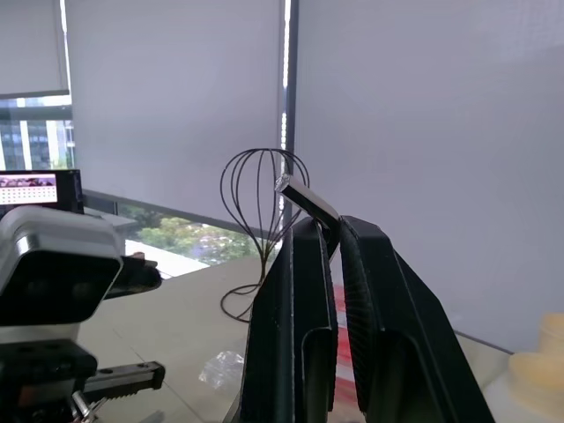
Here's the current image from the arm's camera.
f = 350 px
Input: whats closer to the camera the spot at (491, 367) or the spot at (505, 167)
(A) the spot at (505, 167) (B) the spot at (491, 367)
Output: B
Input: Say whether the spot at (217, 400) sits closer to the lens than the spot at (530, 145) does.
(A) Yes (B) No
Output: A
Input: Say whether the spot at (37, 382) sits closer to the lens than the spot at (350, 114) does.
(A) Yes (B) No
Output: A
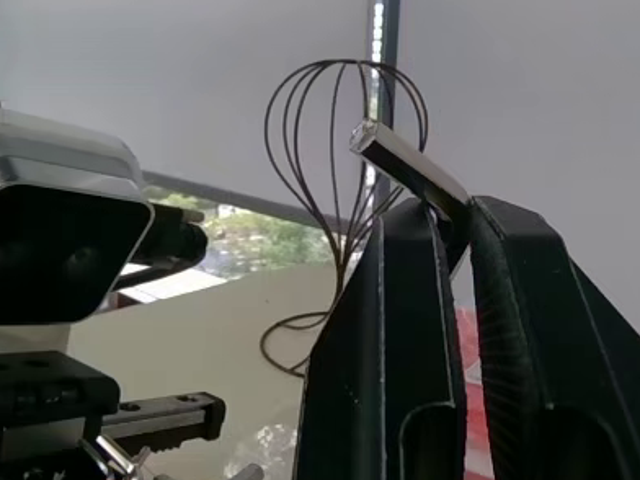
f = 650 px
Input: whats closer to the camera the spot at (554, 232) or the spot at (381, 64)
(A) the spot at (554, 232) (B) the spot at (381, 64)
Output: A
Input: Say whether the spot at (203, 418) sits closer to the lens than the spot at (71, 302) does.
(A) No (B) Yes
Output: A
Input: Say whether the spot at (103, 457) sits closer to the lens than the spot at (423, 247) does.
(A) Yes (B) No
Output: B
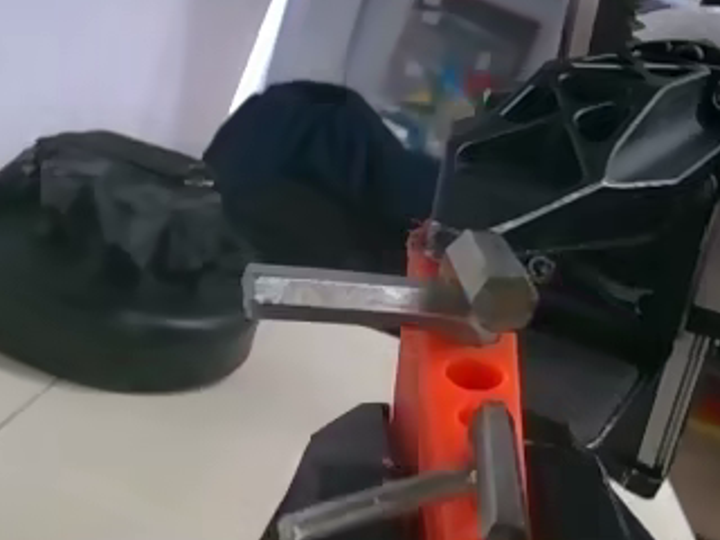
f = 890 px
Input: whats closer to the camera the spot at (131, 325) or the spot at (586, 307)
(A) the spot at (586, 307) (B) the spot at (131, 325)
Output: A
Input: Say whether the spot at (163, 424) sits closer to the lens than the spot at (446, 307) does.
(A) No (B) Yes
Output: A
Input: Say whether the spot at (430, 356) sits closer to the lens than the spot at (673, 259) does.
(A) No (B) Yes
Output: B
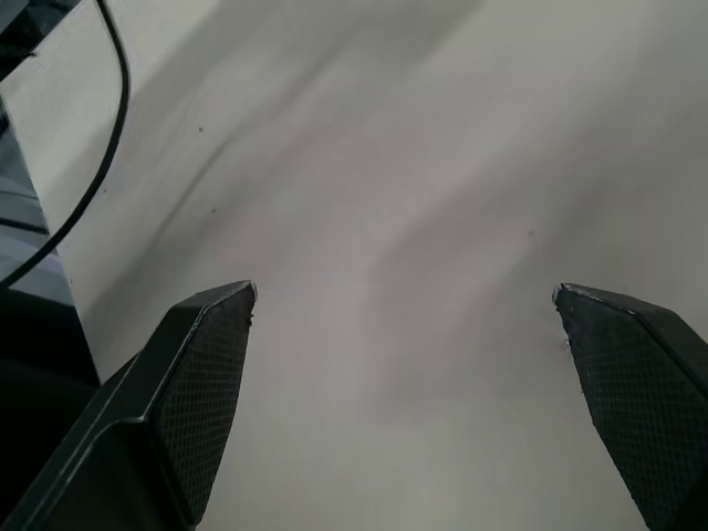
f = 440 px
Input: whats closer to the camera the spot at (527, 134) or the spot at (321, 143)
(A) the spot at (527, 134) (B) the spot at (321, 143)
Output: A
Input: Say whether the spot at (444, 54) sits closer to the lens than the spot at (159, 253) does.
(A) No (B) Yes
Output: B
Input: Say whether the spot at (115, 228) sits closer to the lens than the spot at (177, 30) does.
(A) Yes (B) No
Output: A
